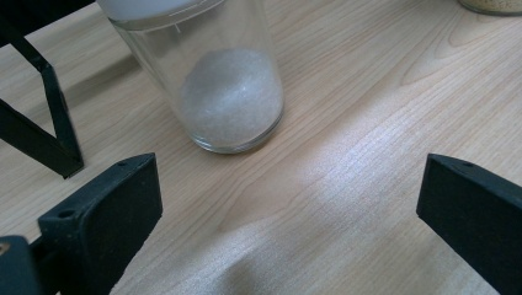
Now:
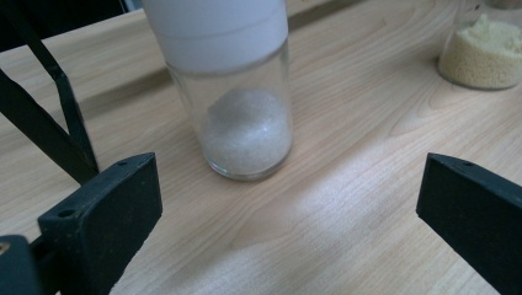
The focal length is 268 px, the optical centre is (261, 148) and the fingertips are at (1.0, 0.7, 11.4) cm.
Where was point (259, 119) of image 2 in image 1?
[238, 79]
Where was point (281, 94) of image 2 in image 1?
[263, 47]
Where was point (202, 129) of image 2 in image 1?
[178, 101]
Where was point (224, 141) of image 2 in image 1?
[199, 110]
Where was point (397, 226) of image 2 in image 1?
[414, 190]
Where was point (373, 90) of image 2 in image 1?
[380, 35]
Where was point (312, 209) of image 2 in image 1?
[311, 179]
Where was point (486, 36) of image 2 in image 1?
out of view
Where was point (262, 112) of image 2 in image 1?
[242, 71]
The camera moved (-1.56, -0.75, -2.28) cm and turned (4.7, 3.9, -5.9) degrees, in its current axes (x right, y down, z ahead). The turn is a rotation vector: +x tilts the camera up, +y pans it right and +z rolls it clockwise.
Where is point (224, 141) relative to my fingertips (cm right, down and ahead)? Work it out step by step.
Match in image 1: (199, 110)
Lens distortion: small
With the camera's turn undone = (199, 110) rotated by (-4.7, -3.9, 5.9) degrees = (183, 125)
Disparity in x = 183 - 224 = -41 px
Pixels from centre = 183 - 261 = -78 px
Depth = (focal length × move right - pixels from centre × move ahead) / disparity = (268 × (-1.56) - (-78) × (-2.28)) / (-41) = (-418.08 - 177.84) / (-41) = -595.92 / (-41) = 14.5 cm
Right of the camera = (x - centre x) × depth / focal length = (224 - 261) × 14.5 / 268 = -2.0 cm
Down from the camera = (y - centre y) × depth / focal length = (141 - 148) × 14.5 / 268 = -0.4 cm
Offset = (right, down, depth) - fingertips = (-2.0, -0.4, 14.5) - (1.0, 0.7, 11.4) = (-3.0, -1.1, 3.1) cm
Would closing now pinch that exact spot? no
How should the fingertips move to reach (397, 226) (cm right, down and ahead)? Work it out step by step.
Match in image 1: (414, 190)
Lens distortion: small
With the camera's turn undone = (414, 190) rotated by (-4.7, -3.9, 5.9) degrees = (387, 225)
Disparity in x = 387 - 397 = -10 px
Pixels from centre = 387 - 261 = 126 px
Depth = (focal length × move right - pixels from centre × move ahead) / disparity = (268 × (-1.56) - 126 × (-2.28)) / (-10) = (-418.08 - (-287.28)) / (-10) = -130.8 / (-10) = 13.1 cm
Right of the camera = (x - centre x) × depth / focal length = (397 - 261) × 13.1 / 268 = 6.6 cm
Down from the camera = (y - centre y) × depth / focal length = (226 - 148) × 13.1 / 268 = 3.8 cm
Offset = (right, down, depth) - fingertips = (6.6, 3.8, 13.1) - (1.0, 0.7, 11.4) = (5.6, 3.1, 1.7) cm
Would closing now pinch that exact spot? no
